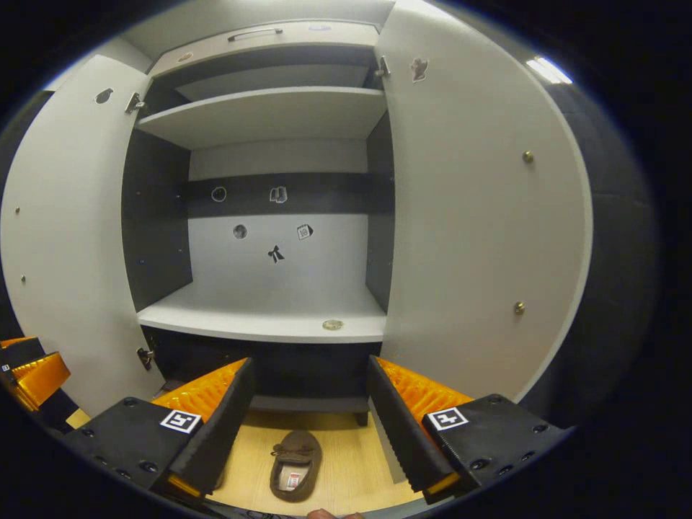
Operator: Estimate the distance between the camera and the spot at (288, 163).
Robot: 53.9 cm.
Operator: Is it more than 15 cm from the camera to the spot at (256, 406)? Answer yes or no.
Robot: Yes.
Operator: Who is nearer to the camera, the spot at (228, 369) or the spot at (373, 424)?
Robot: The spot at (228, 369).
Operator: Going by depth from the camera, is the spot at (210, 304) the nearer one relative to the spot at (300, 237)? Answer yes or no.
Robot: Yes.
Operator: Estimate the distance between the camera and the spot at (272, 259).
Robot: 57.5 cm.
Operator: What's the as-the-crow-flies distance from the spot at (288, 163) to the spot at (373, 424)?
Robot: 77.5 cm.
